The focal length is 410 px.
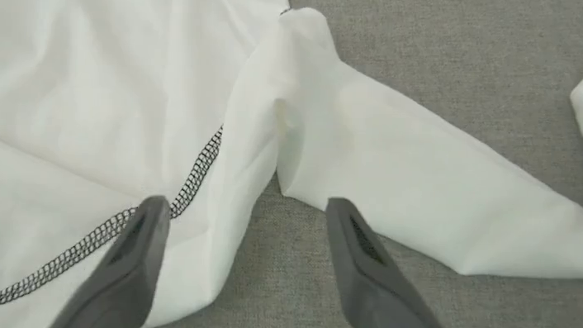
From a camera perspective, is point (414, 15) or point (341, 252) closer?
point (341, 252)

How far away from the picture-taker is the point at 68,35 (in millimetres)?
224

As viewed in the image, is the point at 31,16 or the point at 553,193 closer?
the point at 553,193

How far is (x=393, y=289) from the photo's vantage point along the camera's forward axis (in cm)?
7.9

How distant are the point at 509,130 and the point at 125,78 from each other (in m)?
0.20

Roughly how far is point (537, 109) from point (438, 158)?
0.07m

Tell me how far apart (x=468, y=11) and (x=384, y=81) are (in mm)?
76

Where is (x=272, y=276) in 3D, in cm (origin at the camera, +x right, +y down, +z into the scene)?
(-0.8, 4.8, 17.4)

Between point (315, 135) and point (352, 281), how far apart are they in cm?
10.6

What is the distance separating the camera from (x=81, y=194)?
176 mm

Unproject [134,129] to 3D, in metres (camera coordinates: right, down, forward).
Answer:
(-0.078, -0.018, 0.196)

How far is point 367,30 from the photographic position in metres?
0.24

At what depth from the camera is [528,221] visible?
169 mm

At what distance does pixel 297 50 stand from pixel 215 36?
0.200 feet

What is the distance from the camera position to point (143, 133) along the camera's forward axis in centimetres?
19.4

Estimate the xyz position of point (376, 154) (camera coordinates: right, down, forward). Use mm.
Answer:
(37, -4, 187)

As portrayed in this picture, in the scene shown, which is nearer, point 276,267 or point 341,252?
point 341,252

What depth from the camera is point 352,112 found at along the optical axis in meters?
0.19

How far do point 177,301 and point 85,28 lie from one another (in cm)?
16.9

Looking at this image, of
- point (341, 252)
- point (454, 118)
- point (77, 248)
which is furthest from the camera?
point (454, 118)

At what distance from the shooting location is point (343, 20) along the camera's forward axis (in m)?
0.24

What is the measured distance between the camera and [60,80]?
210mm

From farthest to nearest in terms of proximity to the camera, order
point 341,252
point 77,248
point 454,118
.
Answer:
point 454,118, point 77,248, point 341,252
